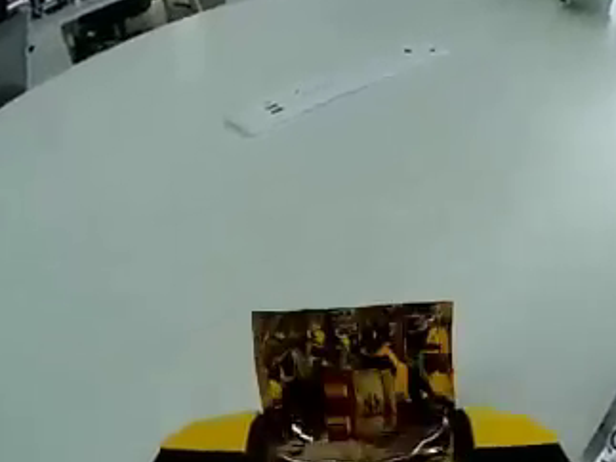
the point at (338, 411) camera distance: 11.4 cm.
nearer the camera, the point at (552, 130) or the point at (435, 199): The point at (435, 199).
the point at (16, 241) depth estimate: 30.1 cm.
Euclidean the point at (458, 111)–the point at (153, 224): 28.0 cm.
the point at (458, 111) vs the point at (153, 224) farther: The point at (458, 111).
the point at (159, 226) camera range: 28.3 cm.
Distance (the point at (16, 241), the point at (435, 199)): 36.1 cm.
